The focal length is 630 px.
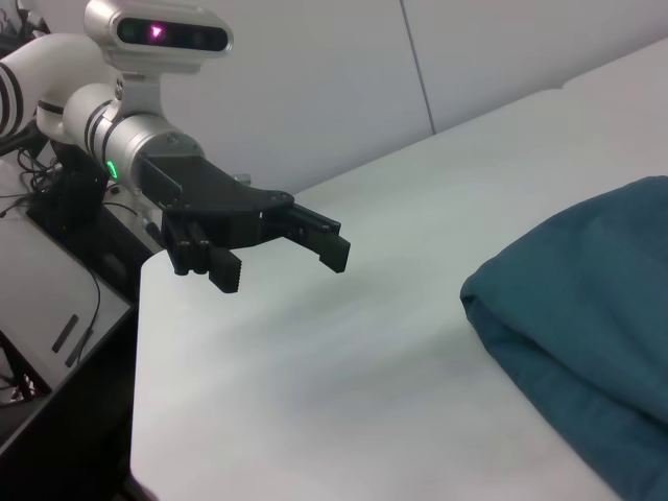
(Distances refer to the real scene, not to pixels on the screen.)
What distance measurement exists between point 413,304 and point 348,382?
0.325 ft

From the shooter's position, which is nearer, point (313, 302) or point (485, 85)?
point (313, 302)

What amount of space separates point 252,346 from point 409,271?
15.9 centimetres

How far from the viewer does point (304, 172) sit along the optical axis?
0.845 m

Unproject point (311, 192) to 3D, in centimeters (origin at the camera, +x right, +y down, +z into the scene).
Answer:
(-3.8, -7.8, 82.6)

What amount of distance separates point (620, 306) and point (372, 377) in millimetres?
179

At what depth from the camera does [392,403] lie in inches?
17.44

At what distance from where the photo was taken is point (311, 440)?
43.8cm

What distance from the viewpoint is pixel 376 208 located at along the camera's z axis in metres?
0.725

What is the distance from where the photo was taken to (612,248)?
0.471 meters

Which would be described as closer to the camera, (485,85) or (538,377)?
(538,377)

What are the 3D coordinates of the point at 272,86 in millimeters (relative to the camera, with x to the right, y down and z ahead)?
(-83, -204, 779)

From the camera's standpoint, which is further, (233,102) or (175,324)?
(233,102)

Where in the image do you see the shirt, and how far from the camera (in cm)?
(585,313), 43.1 cm

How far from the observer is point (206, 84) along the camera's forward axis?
75.9 cm

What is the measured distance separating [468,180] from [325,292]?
8.88 inches

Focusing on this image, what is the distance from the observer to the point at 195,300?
67.6 centimetres

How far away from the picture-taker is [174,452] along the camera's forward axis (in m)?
0.478
